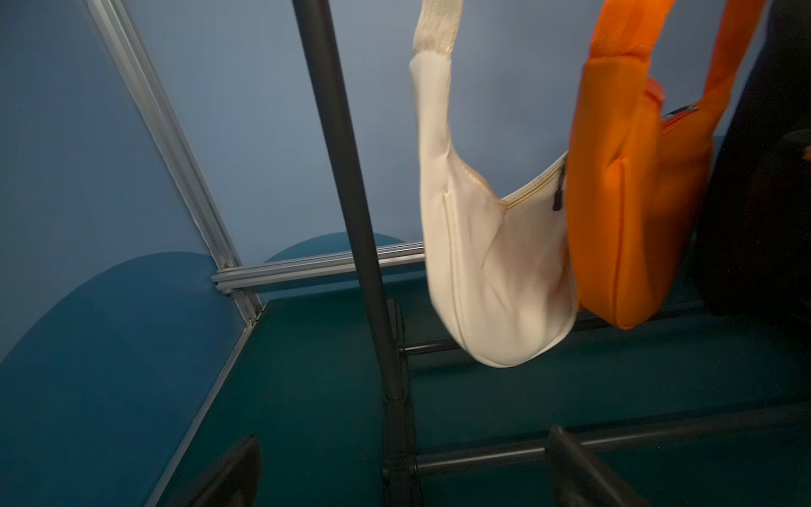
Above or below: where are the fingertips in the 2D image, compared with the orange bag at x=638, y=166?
below
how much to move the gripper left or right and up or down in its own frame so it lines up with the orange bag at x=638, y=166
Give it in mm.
right: 124 millimetres and up: 68 millimetres
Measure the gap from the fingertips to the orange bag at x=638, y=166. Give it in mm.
169 millimetres
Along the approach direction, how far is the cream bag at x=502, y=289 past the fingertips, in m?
0.131 metres
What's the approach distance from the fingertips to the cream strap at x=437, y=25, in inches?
3.9 inches
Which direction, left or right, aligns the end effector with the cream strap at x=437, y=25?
right
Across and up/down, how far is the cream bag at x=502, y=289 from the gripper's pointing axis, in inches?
right: 3.2 inches and down: 0.9 inches
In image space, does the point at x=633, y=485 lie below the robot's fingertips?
yes
